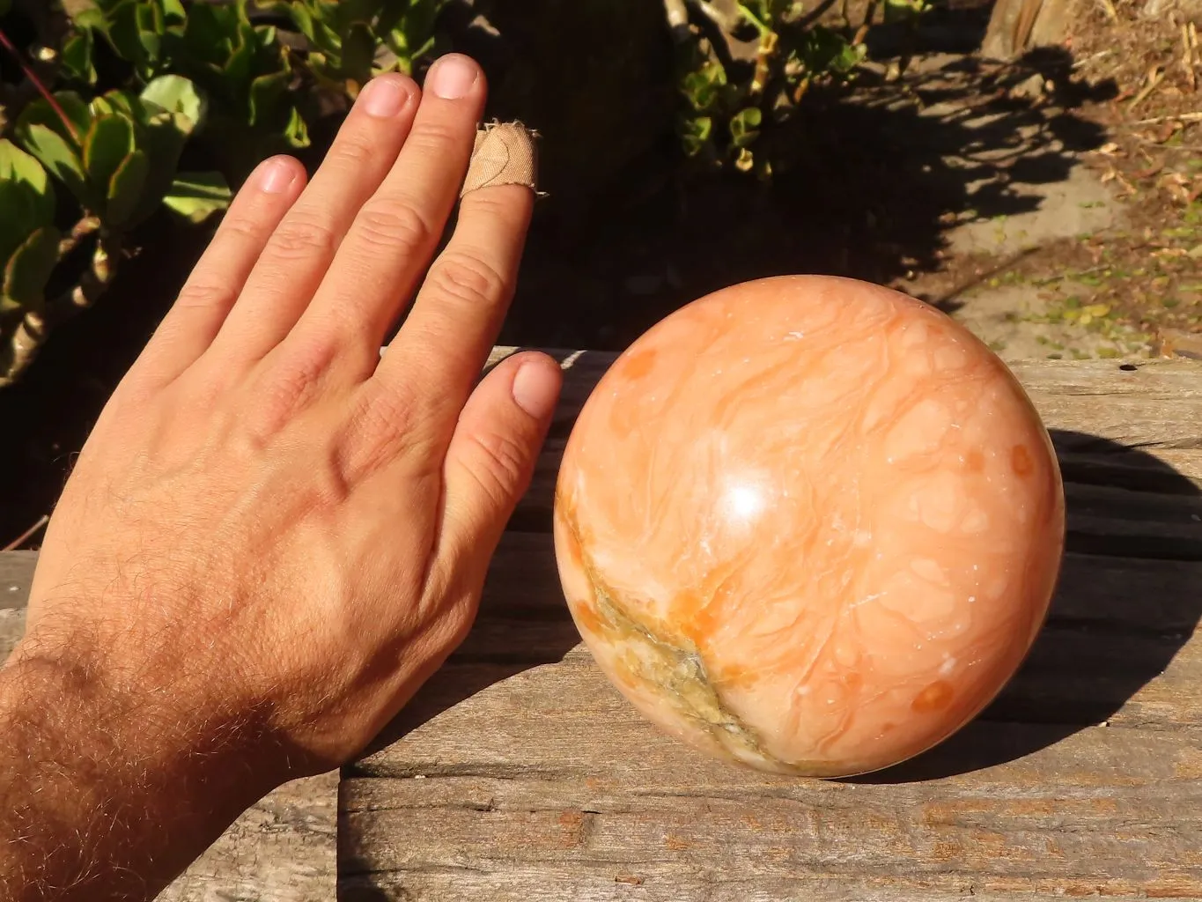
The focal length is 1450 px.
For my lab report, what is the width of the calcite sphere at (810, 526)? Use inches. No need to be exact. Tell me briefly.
Side to side, the width of the calcite sphere at (810, 526) is about 5 inches.

